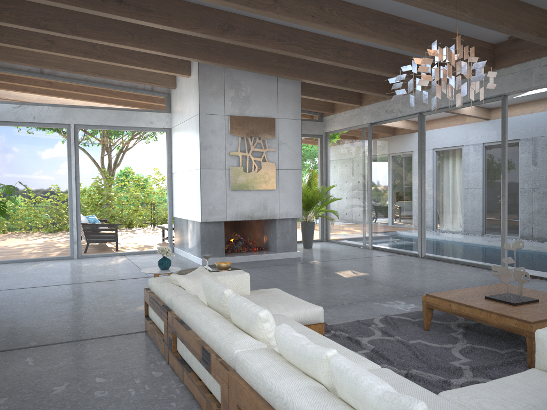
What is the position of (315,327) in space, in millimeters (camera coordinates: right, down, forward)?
(371, 1084, 4190)

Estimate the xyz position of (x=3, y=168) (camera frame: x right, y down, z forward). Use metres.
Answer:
(-5.09, -0.68, 8.93)

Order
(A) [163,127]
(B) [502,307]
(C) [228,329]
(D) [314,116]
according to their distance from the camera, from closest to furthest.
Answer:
(C) [228,329] → (B) [502,307] → (A) [163,127] → (D) [314,116]

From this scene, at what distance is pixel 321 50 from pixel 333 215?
16.9 ft

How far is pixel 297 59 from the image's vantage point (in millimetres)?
8444

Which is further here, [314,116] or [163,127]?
[314,116]

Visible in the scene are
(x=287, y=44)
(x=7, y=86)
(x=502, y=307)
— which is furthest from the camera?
(x=7, y=86)

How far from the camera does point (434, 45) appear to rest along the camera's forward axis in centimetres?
363

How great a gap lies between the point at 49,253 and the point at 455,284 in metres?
7.44

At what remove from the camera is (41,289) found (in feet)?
21.4

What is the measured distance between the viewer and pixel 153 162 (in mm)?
10123

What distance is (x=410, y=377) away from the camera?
3.28m

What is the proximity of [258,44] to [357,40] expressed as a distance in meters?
1.68

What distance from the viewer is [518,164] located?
465 inches

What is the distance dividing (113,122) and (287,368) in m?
8.63

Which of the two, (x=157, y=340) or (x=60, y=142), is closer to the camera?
(x=157, y=340)

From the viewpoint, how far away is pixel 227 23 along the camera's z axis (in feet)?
21.8

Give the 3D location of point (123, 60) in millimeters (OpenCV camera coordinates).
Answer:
(-2596, -2513, 8209)

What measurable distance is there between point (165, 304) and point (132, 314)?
1.51 metres

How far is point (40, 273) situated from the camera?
7.83 meters

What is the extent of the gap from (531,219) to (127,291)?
382 inches

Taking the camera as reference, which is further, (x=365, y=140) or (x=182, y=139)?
(x=365, y=140)

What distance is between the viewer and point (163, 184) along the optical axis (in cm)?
1024
